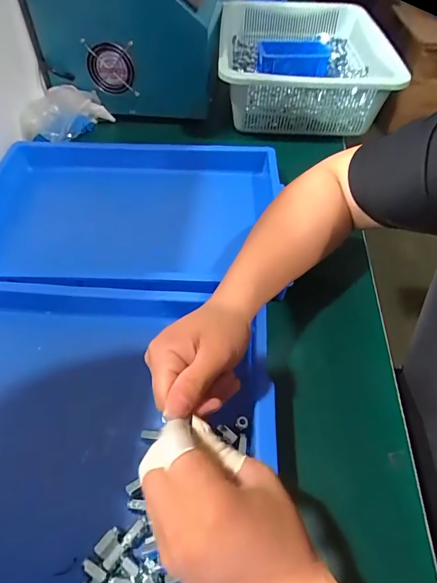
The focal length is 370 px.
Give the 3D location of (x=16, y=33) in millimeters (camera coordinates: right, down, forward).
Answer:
(-329, -420, 597)

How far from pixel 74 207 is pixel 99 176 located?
0.090m

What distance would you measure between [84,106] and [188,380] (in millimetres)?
622

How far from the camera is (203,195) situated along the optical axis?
67.2cm

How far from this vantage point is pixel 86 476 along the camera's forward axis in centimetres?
33.2

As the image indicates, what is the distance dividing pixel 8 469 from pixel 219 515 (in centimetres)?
25.0

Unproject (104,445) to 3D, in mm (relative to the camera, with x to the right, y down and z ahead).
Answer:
(-108, 147, 347)

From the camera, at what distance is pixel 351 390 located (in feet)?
1.302

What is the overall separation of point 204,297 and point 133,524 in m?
0.220

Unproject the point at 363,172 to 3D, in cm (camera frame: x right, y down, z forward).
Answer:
(15.3, -12.6, 39.1)

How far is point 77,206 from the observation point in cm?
67.4

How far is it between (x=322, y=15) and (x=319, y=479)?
36.02 inches

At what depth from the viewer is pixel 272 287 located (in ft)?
1.235

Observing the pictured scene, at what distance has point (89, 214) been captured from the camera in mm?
688

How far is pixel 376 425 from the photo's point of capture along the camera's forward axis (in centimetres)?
37.1

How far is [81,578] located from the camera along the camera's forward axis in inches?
10.95

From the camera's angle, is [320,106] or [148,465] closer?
[148,465]

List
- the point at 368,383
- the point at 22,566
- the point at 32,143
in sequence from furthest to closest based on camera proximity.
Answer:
the point at 32,143, the point at 368,383, the point at 22,566

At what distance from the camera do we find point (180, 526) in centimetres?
19.7

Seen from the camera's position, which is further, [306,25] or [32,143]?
[306,25]

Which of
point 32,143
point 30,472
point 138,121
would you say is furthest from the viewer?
point 138,121

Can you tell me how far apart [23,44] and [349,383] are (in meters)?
0.732

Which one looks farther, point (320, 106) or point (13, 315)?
point (320, 106)
